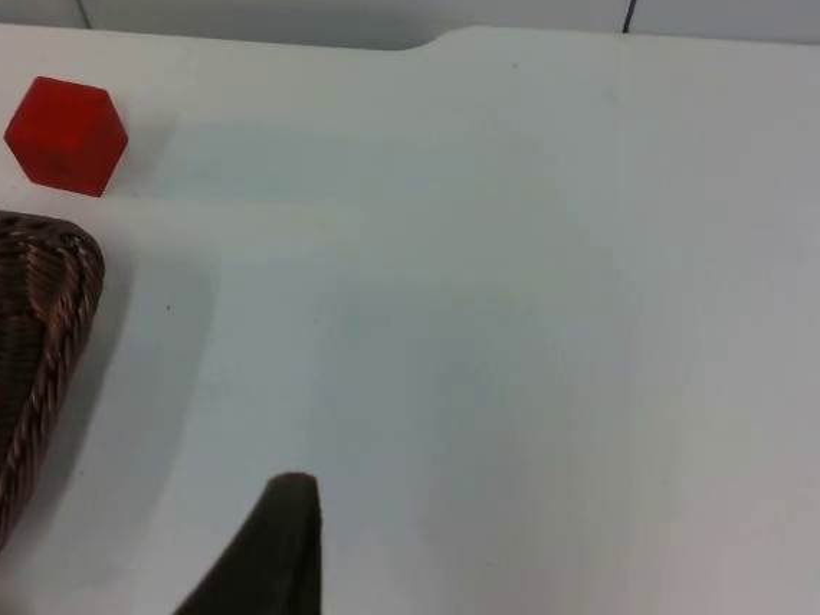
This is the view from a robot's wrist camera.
To fit around the red cube, the fingers should spread 0.07 meters.
The scene depth at the red cube is 0.53 meters.
